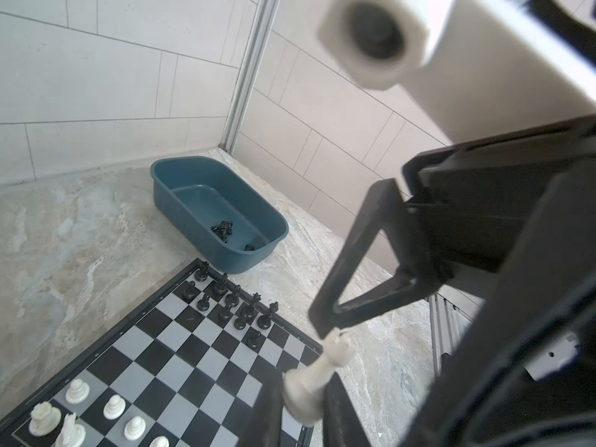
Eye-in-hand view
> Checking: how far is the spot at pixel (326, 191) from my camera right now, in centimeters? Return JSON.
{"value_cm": 73}
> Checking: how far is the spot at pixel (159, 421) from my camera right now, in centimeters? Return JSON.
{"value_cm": 23}
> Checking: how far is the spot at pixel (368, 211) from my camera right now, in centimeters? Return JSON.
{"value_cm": 13}
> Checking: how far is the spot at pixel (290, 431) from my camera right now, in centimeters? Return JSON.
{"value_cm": 27}
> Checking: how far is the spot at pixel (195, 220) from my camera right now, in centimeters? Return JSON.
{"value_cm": 39}
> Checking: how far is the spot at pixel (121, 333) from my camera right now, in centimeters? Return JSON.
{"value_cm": 27}
